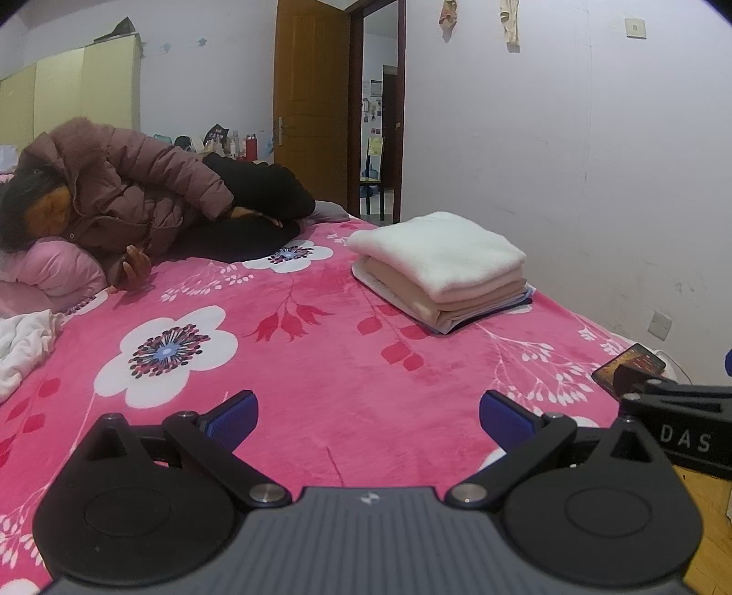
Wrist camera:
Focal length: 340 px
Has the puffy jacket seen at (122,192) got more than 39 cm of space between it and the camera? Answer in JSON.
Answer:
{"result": true}
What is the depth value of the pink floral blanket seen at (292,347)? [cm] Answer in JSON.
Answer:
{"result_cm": 49.9}
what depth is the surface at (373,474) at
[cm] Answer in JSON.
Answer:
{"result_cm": 29.3}
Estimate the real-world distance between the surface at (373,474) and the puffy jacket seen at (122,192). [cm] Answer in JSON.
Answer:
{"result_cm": 85.4}
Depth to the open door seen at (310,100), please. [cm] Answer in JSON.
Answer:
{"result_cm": 214.4}
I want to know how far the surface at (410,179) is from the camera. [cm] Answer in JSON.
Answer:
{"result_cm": 202.5}
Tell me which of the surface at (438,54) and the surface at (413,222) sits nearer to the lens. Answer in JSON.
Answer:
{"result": "surface at (413,222)"}
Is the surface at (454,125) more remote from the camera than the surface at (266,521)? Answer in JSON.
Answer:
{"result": true}
